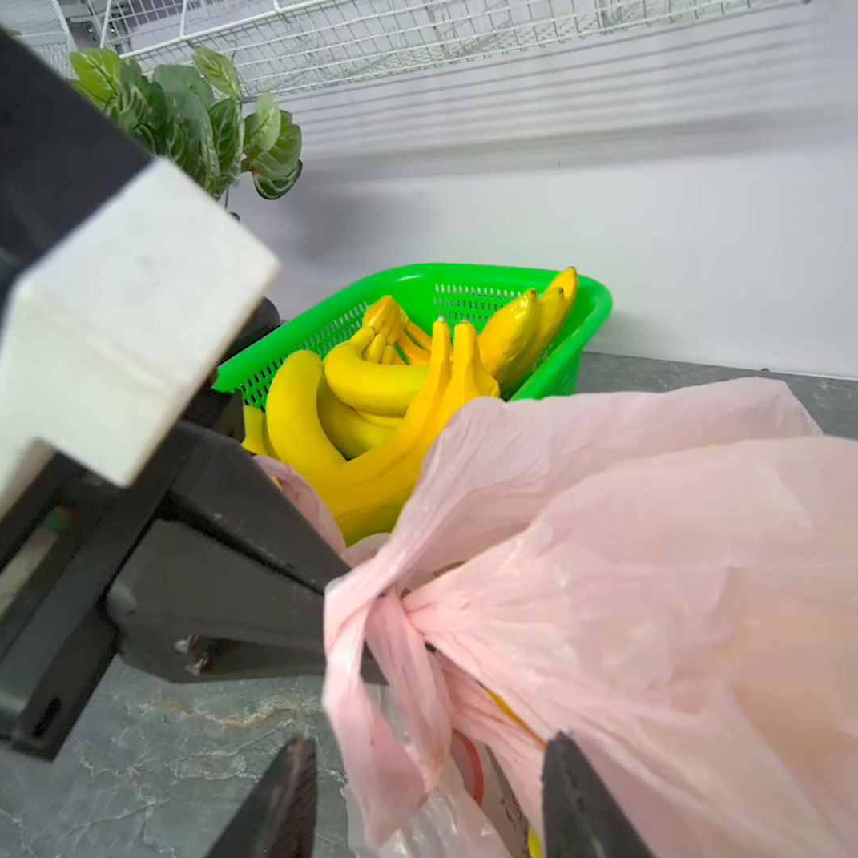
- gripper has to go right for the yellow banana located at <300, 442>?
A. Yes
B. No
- B.
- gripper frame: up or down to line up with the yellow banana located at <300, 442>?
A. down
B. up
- A.
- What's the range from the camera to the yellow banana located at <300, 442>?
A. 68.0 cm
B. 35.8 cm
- B.
